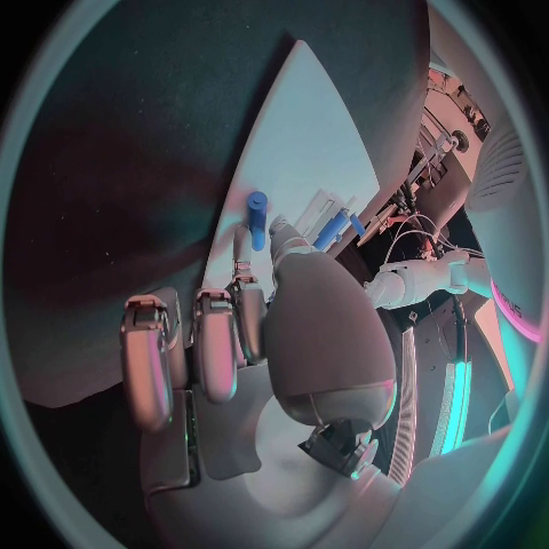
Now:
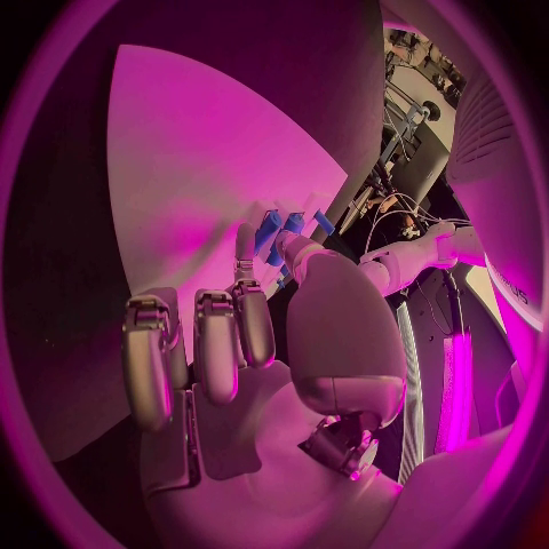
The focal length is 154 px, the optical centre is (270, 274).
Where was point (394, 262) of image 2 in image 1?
[410, 277]
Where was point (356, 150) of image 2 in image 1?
[390, 168]
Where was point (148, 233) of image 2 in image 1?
[256, 182]
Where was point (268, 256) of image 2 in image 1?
[316, 239]
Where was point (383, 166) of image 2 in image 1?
[409, 186]
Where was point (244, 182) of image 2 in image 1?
[321, 171]
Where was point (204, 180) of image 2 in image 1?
[302, 159]
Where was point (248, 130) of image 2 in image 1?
[336, 135]
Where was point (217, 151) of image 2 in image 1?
[317, 142]
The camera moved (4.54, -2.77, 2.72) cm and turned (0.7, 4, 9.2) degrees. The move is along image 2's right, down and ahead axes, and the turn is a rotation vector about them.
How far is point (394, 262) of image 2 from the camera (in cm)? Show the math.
Match in image 1: (410, 277)
Lens distortion: too large to triangulate
Depth by eye ≈ 34.6 cm
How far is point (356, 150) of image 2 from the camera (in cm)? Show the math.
Match in image 1: (390, 168)
Lens distortion: too large to triangulate
Depth by eye ≈ 24.4 cm
